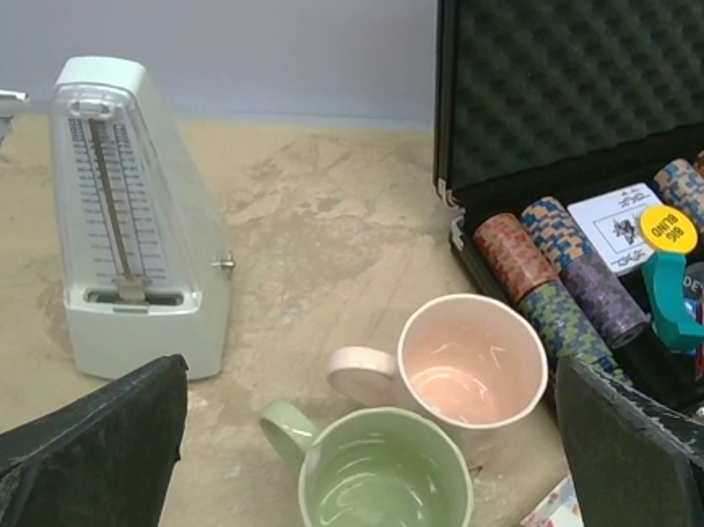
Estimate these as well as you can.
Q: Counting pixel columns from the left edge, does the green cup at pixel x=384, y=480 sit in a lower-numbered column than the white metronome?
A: no
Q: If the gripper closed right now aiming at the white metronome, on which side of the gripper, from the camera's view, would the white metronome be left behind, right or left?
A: left
